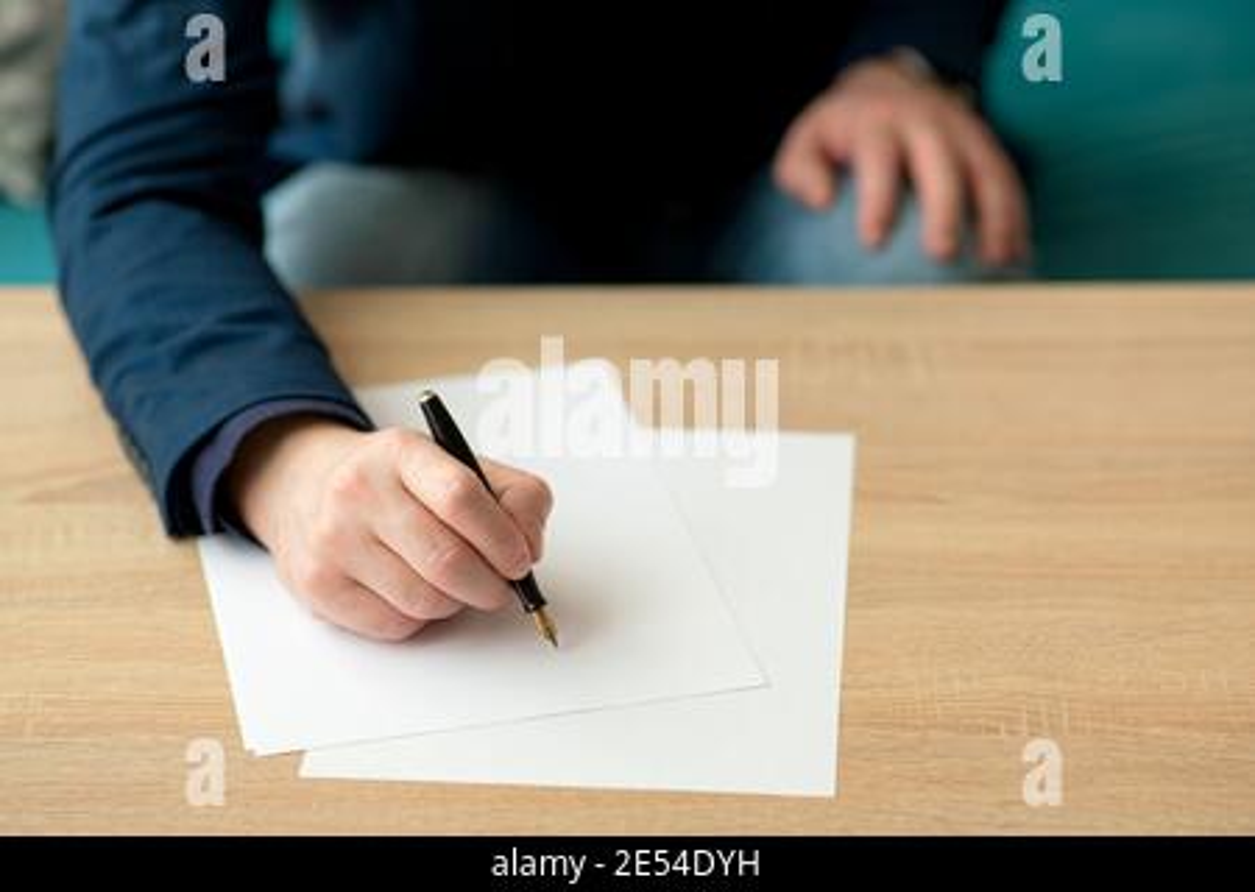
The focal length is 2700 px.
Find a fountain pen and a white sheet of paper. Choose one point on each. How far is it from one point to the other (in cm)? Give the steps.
Fountain pen: at (467, 458), depth ≈ 115.1 cm
White sheet of paper: at (492, 659), depth ≈ 114.5 cm
Gap across the image ≈ 8.6 cm
Depth gap = 115.1 - 114.5 = 0.6 cm
Distance = sqrt(gap across the image^2 + depth gap^2) = sqrt(8.6^2 + 0.6^2) = 8.6 cm
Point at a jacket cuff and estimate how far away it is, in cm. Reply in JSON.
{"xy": [230, 447], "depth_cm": 123.1}
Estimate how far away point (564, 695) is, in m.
1.12
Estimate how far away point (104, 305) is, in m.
1.34
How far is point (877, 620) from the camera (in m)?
1.16
